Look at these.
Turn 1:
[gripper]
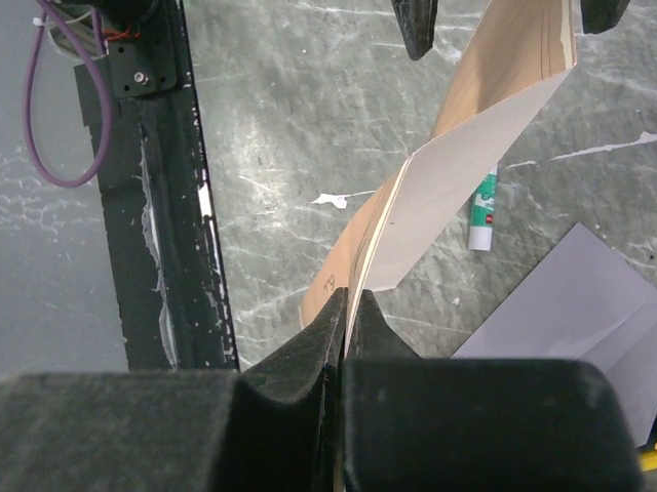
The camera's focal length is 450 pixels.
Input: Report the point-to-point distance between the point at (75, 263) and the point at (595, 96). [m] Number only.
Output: 0.546
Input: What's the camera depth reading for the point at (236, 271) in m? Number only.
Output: 0.461
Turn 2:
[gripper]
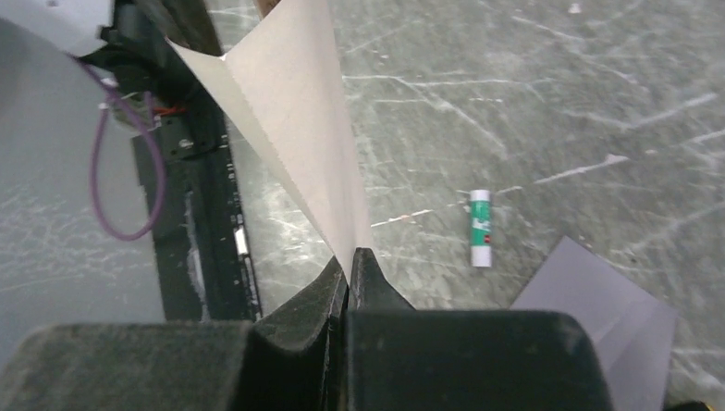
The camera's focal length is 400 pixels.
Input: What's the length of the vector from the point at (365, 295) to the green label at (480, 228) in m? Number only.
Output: 0.344
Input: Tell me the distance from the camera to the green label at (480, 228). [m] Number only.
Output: 0.417
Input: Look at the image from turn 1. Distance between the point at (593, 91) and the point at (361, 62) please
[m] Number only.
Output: 0.219
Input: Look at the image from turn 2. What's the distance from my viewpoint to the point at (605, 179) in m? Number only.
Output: 0.420
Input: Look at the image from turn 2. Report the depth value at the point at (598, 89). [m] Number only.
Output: 0.433
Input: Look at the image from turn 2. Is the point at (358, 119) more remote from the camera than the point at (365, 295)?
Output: yes
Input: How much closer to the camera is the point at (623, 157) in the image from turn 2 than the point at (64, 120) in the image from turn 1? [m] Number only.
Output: 0.078
